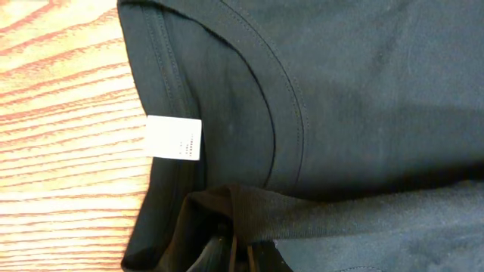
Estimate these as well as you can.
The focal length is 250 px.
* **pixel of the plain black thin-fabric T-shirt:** (x=363, y=91)
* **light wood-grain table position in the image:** (x=61, y=128)
